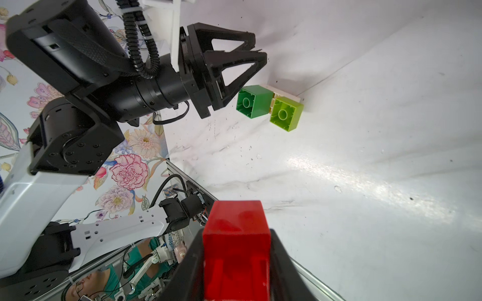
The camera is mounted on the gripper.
* **the lime green brick @ (287, 111) real width (millimeters):** 36
* **the lime green brick @ (287, 111) range from camera (millimeters):** 211
